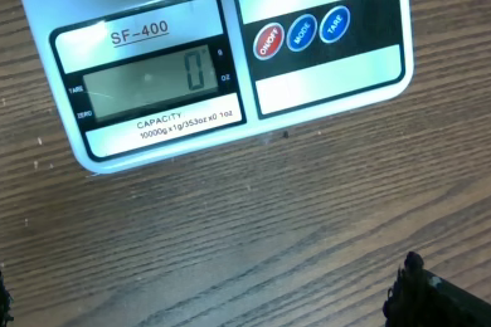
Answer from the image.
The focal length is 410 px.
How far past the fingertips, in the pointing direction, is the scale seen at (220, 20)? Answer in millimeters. About 96 mm.
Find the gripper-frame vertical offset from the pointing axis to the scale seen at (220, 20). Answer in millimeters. Up by 44 mm.
